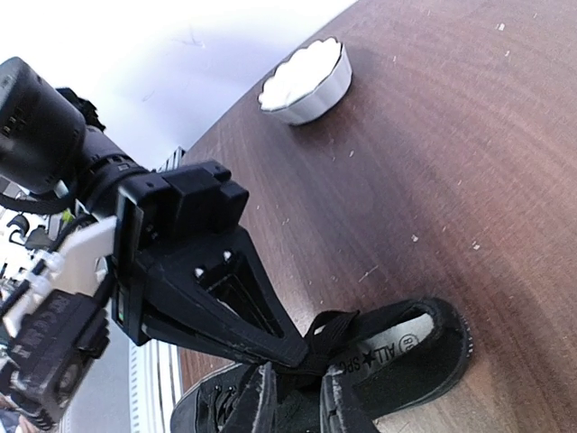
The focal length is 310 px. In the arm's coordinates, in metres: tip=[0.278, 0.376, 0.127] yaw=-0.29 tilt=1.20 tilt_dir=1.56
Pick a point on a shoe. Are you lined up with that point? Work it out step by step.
Shoe: pixel (395, 370)
Going straight down, the gripper lands at: (368, 389)
Gap right in the image ≈ 0.016 m
Gap up in the image ≈ 0.007 m
Image right, in the arm's axes = (cos(yaw), sin(yaw)) = (cos(-0.29), sin(-0.29)) = (0.958, -0.286)
Image up, in the arm's axes = (-sin(yaw), cos(yaw)) = (0.286, 0.958)
Move = gap right × image right + gap up × image up = 0.016 × (0.958, -0.286) + 0.007 × (0.286, 0.958) = (0.017, 0.002) m
Target = tip + move = (0.278, 0.376) + (0.017, 0.002) = (0.295, 0.378) m
Distance to move = √(0.017² + 0.002²) = 0.017 m
Lined up (within 0.02 m)? 0.017 < 0.02, so yes
